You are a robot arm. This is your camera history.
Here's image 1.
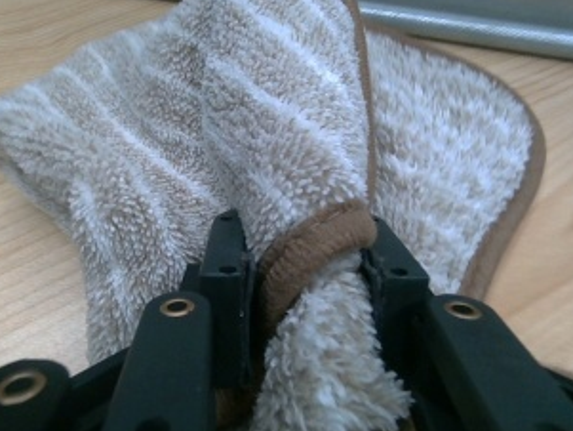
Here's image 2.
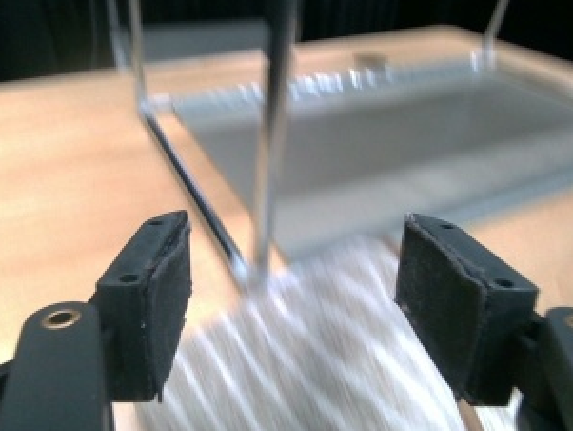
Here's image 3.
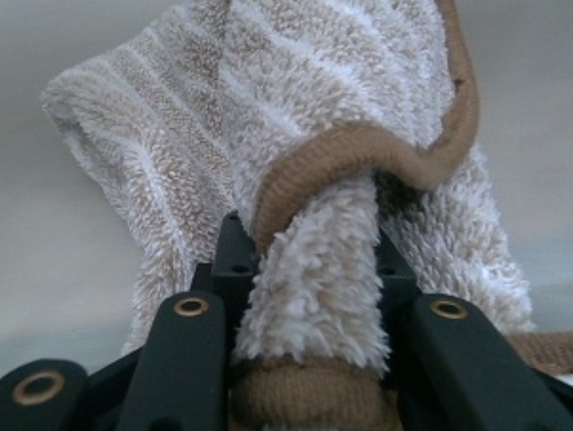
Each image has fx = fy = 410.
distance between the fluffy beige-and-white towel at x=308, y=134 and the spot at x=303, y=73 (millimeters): 16
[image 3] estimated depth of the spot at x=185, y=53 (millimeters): 132
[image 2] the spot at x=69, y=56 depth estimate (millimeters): 1518
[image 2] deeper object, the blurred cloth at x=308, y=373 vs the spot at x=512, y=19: spot at x=512, y=19
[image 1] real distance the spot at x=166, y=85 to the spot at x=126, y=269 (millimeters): 70
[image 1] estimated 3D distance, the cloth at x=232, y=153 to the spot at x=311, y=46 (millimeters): 37
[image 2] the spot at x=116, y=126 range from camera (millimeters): 369
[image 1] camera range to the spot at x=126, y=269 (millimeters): 95
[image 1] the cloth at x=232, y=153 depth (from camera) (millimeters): 98
